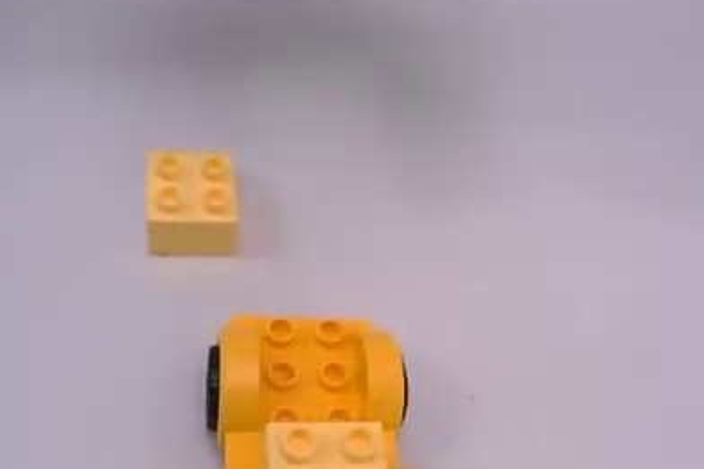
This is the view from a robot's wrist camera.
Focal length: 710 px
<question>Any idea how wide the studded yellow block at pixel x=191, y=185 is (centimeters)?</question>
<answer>About 3.2 centimeters.</answer>
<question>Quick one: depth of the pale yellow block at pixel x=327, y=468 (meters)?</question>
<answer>About 0.181 meters.</answer>
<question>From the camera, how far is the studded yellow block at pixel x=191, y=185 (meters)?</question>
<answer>About 0.256 meters.</answer>
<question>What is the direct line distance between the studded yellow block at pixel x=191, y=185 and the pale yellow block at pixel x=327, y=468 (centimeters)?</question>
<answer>About 12.6 centimeters.</answer>
